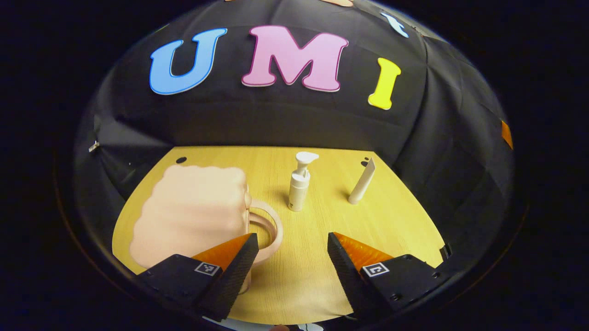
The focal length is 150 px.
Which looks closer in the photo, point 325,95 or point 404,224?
point 404,224

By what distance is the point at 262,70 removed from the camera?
0.384 meters

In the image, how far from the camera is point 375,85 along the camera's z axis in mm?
462

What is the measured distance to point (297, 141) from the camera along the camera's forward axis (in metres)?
0.639

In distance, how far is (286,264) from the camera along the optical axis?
0.851 ft

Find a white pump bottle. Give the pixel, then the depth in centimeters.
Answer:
(300, 181), 32.7 centimeters

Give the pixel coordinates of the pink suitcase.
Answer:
(191,214)

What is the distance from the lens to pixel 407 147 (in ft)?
2.354

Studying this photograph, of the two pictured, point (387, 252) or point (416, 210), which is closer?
point (387, 252)

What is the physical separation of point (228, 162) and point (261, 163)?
0.132 m

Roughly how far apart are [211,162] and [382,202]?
0.663 m

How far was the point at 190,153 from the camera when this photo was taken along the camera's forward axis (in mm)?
545

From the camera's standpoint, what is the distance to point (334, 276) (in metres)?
0.236

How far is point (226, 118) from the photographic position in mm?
505

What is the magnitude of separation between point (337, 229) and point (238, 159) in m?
0.456

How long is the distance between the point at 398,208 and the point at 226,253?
0.548 m

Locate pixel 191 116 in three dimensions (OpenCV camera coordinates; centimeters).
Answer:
(-43.5, -23.9, 45.8)

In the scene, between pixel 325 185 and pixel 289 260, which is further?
pixel 325 185

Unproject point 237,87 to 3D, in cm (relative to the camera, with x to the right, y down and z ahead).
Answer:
(-20.9, -32.2, 41.5)

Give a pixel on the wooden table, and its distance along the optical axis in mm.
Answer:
[391, 220], 380 mm

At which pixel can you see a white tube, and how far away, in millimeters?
(362, 181), 378 millimeters
